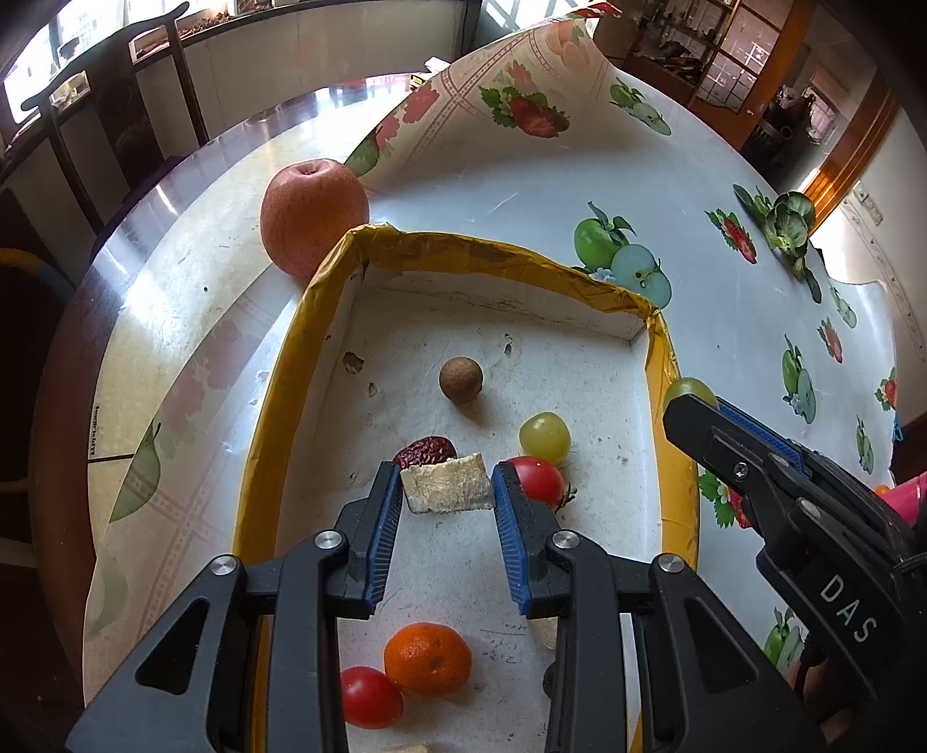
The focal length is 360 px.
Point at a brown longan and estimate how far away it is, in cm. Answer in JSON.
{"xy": [461, 378], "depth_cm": 16.7}
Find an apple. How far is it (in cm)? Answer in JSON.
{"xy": [313, 218], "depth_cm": 16.9}
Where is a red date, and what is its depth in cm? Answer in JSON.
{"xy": [426, 450], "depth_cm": 15.3}
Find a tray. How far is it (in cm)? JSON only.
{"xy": [273, 417], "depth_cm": 12.1}
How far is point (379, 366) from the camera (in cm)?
18.3
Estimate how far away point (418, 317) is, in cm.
19.8
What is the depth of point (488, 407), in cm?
18.4
